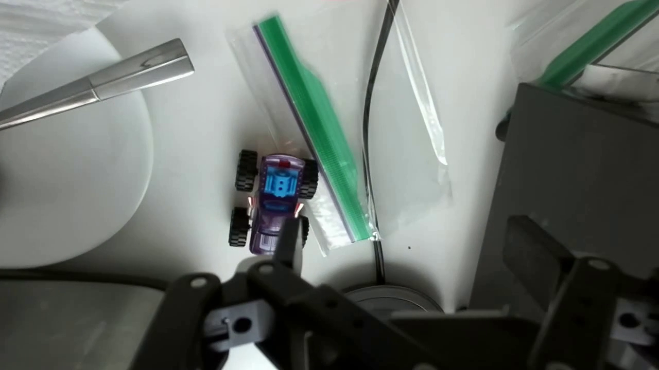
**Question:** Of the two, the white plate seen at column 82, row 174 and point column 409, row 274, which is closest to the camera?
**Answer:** the white plate seen at column 82, row 174

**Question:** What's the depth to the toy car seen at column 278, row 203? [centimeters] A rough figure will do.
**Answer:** 22 cm

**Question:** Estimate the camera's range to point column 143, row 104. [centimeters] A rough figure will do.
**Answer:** 23 cm

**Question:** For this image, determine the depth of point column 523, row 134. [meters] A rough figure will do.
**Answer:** 0.26 m

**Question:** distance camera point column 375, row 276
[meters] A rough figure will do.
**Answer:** 0.30 m

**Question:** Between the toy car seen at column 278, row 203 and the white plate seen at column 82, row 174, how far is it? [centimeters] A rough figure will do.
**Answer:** 12 cm

